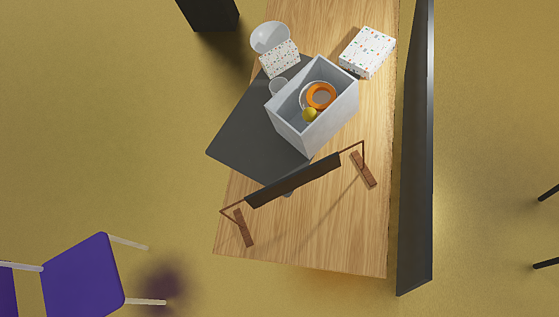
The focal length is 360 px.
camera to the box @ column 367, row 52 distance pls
1.56 metres
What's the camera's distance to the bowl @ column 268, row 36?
1.77 metres
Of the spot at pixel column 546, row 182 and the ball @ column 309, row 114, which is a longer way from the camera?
the spot at pixel column 546, row 182
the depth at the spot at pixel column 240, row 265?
2.27 metres
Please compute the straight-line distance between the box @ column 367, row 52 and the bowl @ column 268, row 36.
0.50 metres
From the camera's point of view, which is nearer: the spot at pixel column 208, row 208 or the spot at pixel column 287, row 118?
the spot at pixel column 287, row 118
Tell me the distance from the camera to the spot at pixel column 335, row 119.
1.41 metres
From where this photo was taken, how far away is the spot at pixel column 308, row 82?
1.48 metres
